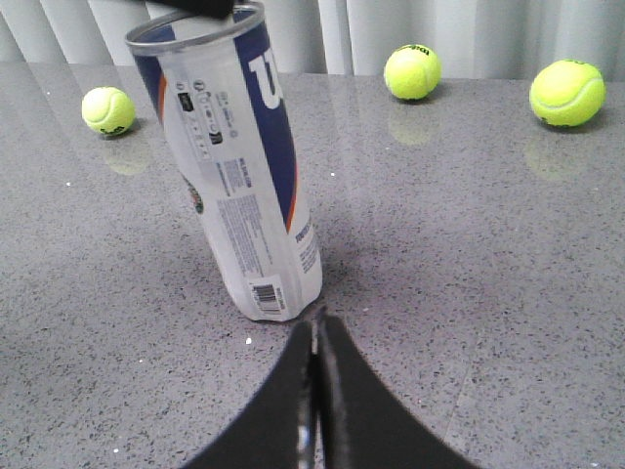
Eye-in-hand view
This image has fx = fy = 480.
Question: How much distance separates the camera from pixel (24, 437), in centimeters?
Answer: 31.5 centimeters

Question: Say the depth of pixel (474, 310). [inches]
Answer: 13.2 inches

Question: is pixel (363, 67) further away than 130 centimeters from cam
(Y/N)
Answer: N

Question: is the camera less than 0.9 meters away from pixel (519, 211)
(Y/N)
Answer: Y

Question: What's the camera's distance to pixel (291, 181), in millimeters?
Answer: 293 millimeters

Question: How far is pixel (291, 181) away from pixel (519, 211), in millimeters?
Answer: 224 millimeters

